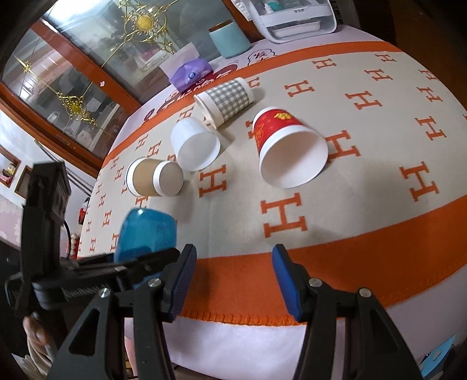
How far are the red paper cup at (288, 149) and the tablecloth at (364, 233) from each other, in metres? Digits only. 0.111
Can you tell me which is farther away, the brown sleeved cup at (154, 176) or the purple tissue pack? purple tissue pack
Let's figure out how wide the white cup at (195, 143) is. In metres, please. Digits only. 0.063
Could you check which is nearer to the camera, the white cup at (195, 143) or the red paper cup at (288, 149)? red paper cup
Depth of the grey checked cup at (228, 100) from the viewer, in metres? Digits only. 0.252
